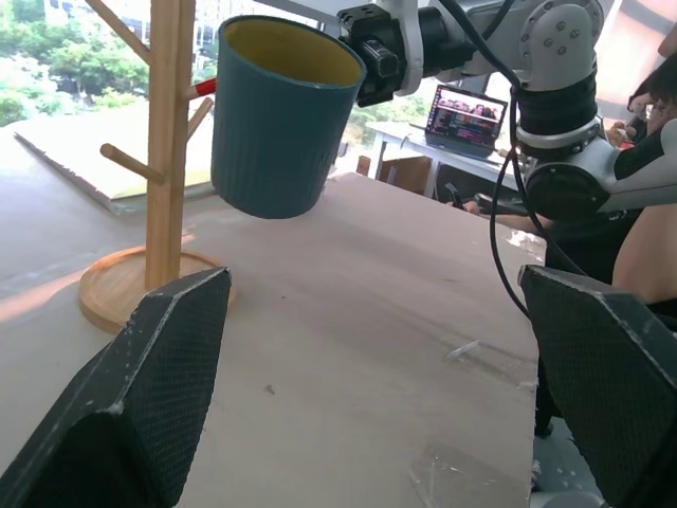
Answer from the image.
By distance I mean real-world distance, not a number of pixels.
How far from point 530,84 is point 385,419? 268 mm.
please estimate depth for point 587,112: 318 mm.
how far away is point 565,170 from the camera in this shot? 334 mm.
